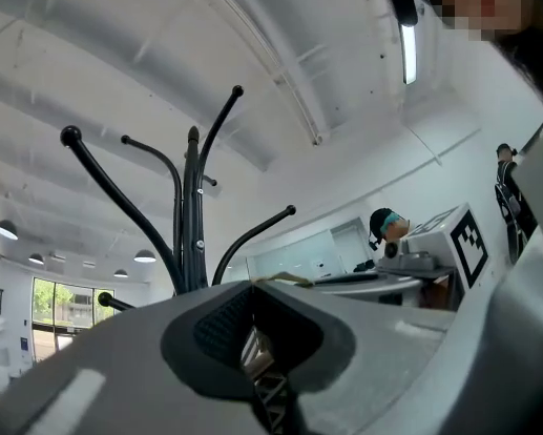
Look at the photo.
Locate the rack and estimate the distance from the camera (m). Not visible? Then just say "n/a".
(192, 216), 0.23 meters
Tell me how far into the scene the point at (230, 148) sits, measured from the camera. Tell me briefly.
2.45 meters from the camera.
